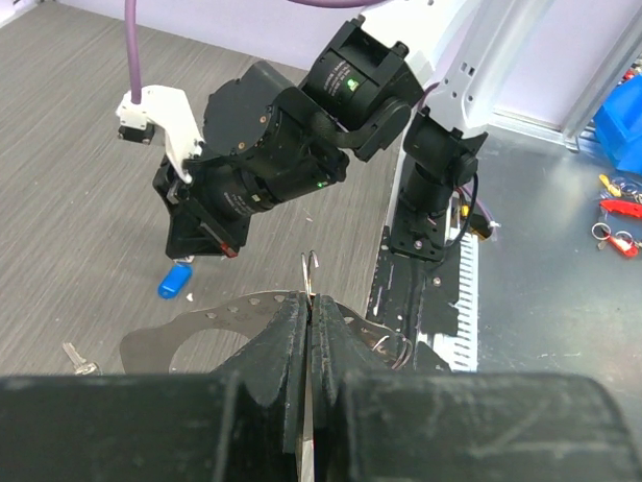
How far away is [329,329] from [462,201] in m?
0.589

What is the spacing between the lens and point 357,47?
0.342 m

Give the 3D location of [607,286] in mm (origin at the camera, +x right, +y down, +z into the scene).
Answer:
(376, 60, 593)

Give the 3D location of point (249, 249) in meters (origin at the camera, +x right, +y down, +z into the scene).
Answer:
(-0.086, 0.011, 0.541)

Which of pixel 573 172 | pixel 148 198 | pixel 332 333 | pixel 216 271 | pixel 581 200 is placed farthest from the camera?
pixel 573 172

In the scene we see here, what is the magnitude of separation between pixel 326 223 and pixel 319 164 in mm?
242

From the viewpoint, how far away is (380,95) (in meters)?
0.328

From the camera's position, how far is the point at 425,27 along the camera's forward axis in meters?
0.326

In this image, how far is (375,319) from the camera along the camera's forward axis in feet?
1.664

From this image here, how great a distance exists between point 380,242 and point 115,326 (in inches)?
12.81

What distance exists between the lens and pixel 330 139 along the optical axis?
335 millimetres

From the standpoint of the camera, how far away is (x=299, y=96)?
0.982 ft

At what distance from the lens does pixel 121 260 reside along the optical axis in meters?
0.501

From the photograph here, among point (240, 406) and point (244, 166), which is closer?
point (240, 406)

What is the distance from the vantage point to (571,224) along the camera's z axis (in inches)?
26.05

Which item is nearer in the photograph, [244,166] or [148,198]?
[244,166]

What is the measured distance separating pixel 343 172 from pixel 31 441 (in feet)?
1.140

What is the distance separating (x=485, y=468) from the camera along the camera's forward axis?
3.0 centimetres

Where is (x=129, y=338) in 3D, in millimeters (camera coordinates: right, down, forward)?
(-192, 98, 445)

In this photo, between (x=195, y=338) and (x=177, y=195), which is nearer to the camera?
(x=177, y=195)

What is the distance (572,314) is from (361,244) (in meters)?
0.273

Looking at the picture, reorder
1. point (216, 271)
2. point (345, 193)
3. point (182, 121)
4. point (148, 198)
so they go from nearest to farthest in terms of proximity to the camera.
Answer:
point (182, 121) < point (216, 271) < point (148, 198) < point (345, 193)

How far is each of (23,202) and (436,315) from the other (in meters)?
0.507
